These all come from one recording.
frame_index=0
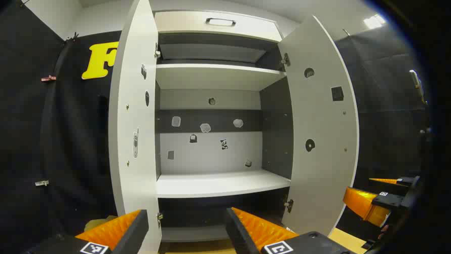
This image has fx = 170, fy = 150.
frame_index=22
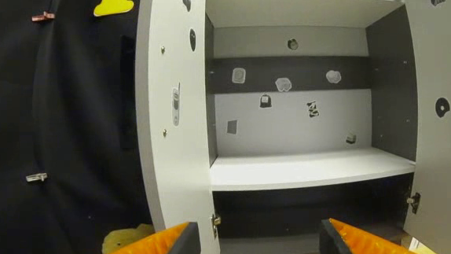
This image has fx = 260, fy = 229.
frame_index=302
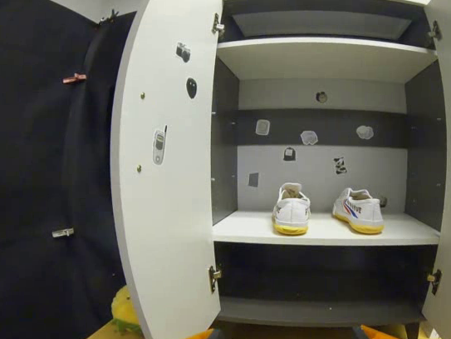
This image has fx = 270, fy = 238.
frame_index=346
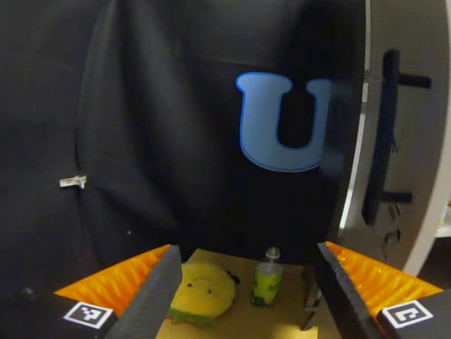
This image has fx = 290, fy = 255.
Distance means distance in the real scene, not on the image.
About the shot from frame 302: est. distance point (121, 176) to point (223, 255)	42.1 cm.
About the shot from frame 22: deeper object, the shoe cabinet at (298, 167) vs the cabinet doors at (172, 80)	The shoe cabinet.
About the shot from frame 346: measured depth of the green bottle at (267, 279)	57.5 cm.
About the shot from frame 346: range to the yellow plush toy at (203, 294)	53.6 cm.
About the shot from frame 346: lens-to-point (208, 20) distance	70.1 cm.
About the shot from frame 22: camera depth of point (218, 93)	74.9 cm.
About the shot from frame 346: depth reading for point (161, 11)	72.4 cm.
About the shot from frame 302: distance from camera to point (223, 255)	61.4 cm.
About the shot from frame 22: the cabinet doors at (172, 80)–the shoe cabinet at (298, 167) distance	40.6 cm.
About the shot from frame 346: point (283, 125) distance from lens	72.4 cm.
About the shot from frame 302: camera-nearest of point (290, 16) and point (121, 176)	Point (121, 176).
